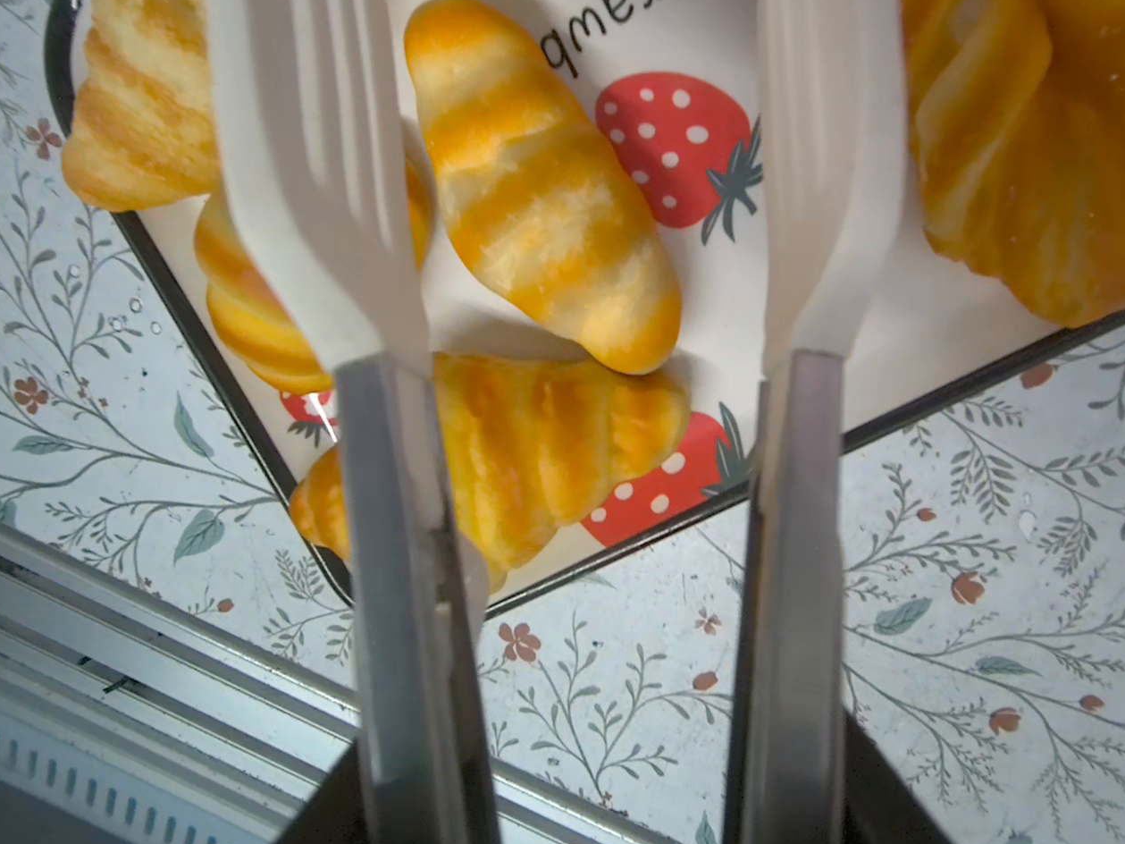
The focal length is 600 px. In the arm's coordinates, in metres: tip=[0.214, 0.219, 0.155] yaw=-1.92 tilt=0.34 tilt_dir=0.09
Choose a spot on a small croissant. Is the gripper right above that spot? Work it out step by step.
Small croissant: at (541, 188)
Spot straight below the gripper: (657, 448)
Gap right in the picture ≈ -0.034 m
Gap up in the picture ≈ 0.080 m
Picture right, in the arm's axes = (cos(yaw), sin(yaw)) = (cos(-1.92), sin(-1.92)) = (-0.342, -0.940)
Picture up, in the arm's axes = (-sin(yaw), cos(yaw)) = (0.940, -0.342)
Move = gap right · picture right + gap up · picture up = -0.034 · (-0.342, -0.940) + 0.080 · (0.940, -0.342) = (0.087, 0.005) m
Goal = tip + move = (0.214, 0.219) + (0.087, 0.005) = (0.301, 0.224) m
Distance to move = √(0.087² + 0.005²) = 0.087 m
Lined up (within 0.02 m)? 0.087 ≥ 0.02, so no
